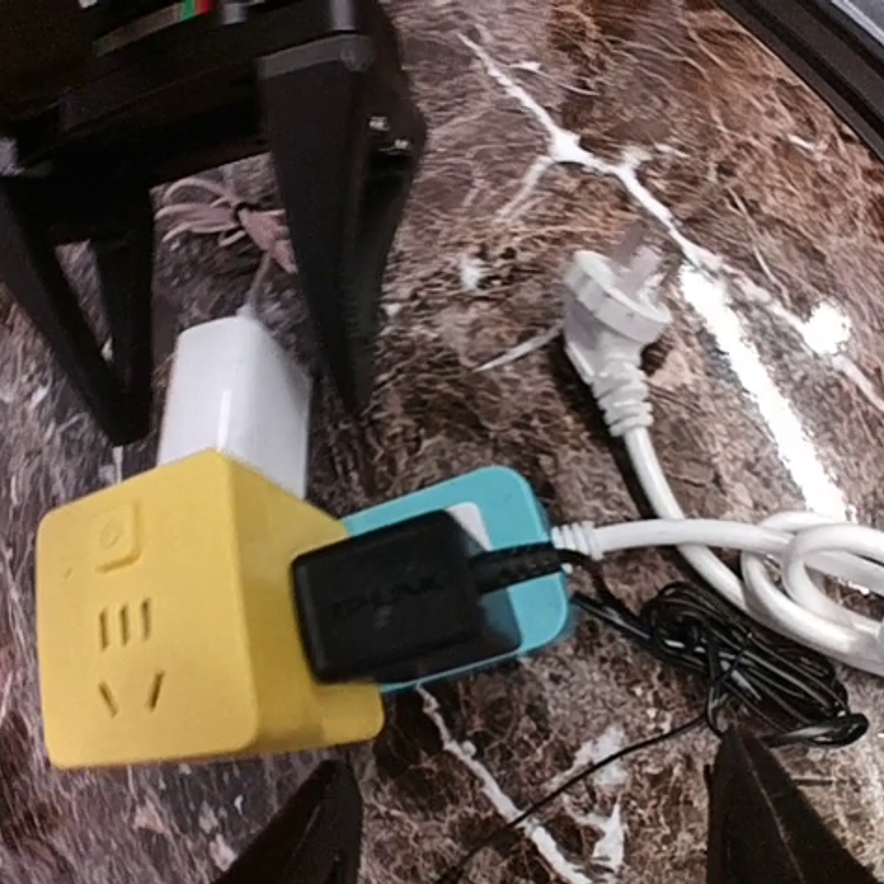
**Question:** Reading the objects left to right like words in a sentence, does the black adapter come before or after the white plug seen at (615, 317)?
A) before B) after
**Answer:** A)

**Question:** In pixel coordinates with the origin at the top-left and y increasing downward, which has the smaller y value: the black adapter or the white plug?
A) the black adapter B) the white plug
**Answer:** B)

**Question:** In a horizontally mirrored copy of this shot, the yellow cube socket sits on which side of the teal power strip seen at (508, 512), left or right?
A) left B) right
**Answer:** B)

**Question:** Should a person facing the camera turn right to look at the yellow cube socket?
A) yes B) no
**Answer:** A)

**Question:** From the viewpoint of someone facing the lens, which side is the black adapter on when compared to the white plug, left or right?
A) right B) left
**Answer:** A)

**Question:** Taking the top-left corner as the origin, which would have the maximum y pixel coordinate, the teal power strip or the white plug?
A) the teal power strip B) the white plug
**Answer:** A)

